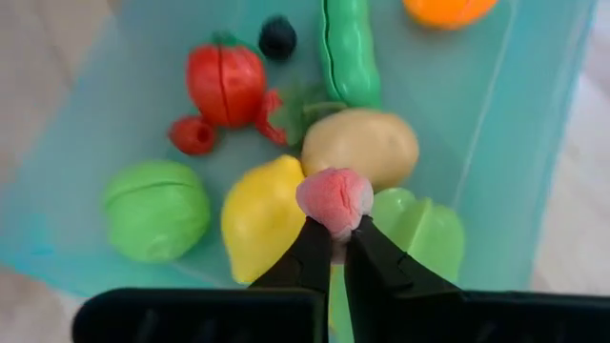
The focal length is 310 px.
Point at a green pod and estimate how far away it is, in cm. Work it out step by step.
Pixel: (346, 49)
Edges: (321, 58), (373, 50)
Span in the image = √((373 - 321)² + (58 - 50)²) = 53 px
Physical span ≈ 2.8 cm
Distance = focal length × physical span / span in the image = 310 × 2.8 / 53 = 16.4 cm
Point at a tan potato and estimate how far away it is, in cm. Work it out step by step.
Pixel: (360, 139)
Edges: (307, 134), (417, 160)
Span in the image = √((417 - 307)² + (160 - 134)²) = 113 px
Physical span ≈ 5.2 cm
Distance = focal length × physical span / span in the image = 310 × 5.2 / 113 = 14.3 cm
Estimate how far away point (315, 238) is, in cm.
8.3
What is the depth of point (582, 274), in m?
0.155
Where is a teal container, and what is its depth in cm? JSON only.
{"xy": [477, 81], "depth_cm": 18.3}
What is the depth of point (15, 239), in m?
0.182
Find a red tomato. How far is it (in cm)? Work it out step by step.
Pixel: (225, 70)
Edges: (226, 46), (226, 126)
Span in the image = 126 - 46 = 80 px
Physical span ≈ 4.0 cm
Distance = focal length × physical span / span in the image = 310 × 4.0 / 80 = 15.5 cm
